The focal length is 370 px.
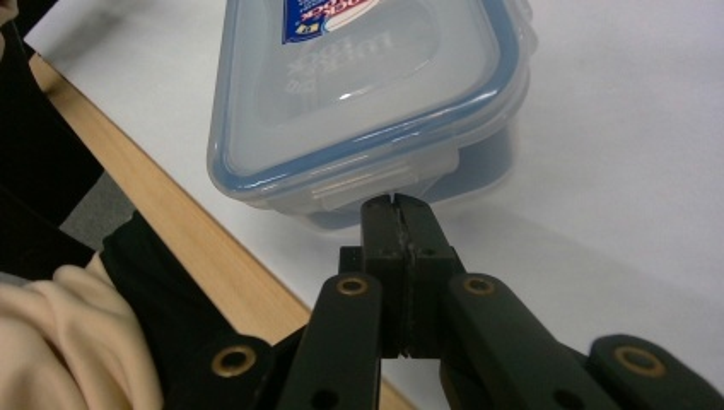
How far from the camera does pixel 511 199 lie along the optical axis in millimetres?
122

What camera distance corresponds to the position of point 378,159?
3.08 inches

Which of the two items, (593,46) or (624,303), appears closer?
(624,303)

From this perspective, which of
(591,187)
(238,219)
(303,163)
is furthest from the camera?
(238,219)

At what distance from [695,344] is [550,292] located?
0.107ft

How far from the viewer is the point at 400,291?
0.238ft

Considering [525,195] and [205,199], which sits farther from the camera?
[205,199]

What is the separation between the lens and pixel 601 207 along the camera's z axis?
0.11 meters

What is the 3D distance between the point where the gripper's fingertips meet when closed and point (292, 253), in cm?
5.1

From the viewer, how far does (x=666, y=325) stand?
94 mm

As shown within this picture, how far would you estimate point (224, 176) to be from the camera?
87mm

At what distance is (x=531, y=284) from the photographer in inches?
4.32

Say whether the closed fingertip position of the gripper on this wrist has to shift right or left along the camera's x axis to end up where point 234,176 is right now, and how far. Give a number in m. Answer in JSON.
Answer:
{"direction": "left", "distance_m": 0.038}

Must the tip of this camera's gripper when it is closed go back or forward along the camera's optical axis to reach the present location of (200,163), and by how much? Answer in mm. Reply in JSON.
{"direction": "forward", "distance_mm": 83}

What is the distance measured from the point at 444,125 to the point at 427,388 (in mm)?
71

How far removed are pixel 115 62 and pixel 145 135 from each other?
11.3 cm

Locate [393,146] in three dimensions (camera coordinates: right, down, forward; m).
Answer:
(0.007, -0.013, 0.085)

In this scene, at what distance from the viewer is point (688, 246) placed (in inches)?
3.82

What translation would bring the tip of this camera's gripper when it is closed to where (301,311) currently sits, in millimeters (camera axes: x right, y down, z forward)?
(-30, 32, 19)

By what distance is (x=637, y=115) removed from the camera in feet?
0.37

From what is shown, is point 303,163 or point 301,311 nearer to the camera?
point 303,163

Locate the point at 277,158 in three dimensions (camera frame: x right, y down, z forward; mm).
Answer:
(-20, -11, 88)

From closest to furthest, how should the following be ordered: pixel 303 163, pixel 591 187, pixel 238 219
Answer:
pixel 303 163, pixel 591 187, pixel 238 219

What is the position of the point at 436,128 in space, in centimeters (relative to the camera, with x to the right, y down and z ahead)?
(1.6, -1.7, 8.2)

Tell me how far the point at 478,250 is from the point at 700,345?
0.187 ft

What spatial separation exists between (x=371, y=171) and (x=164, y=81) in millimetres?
228

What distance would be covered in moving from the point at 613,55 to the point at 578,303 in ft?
0.28
